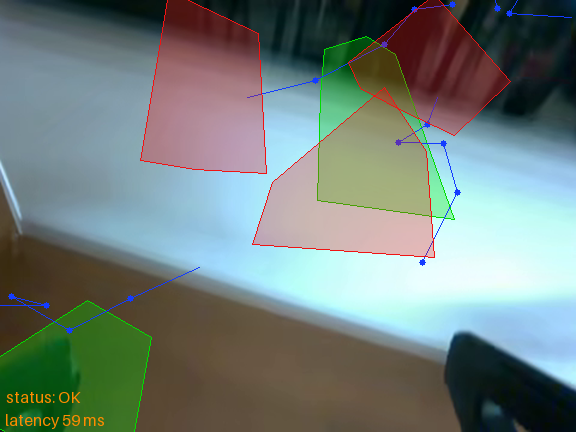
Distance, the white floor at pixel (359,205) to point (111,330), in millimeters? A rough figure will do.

Approx. 431 mm.

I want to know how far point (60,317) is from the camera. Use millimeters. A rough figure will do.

Approx. 601 mm.

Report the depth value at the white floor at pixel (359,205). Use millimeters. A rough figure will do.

Approx. 512 mm.

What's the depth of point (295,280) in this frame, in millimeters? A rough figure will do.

Approx. 640 mm.

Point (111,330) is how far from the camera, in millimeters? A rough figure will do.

Approx. 601 mm.

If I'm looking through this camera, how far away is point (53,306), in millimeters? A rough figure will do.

Approx. 612 mm.

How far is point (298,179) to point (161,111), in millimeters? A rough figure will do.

Approx. 195 mm.

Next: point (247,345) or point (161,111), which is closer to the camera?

Point (161,111).

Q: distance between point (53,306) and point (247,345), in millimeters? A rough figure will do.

Approx. 324 mm.

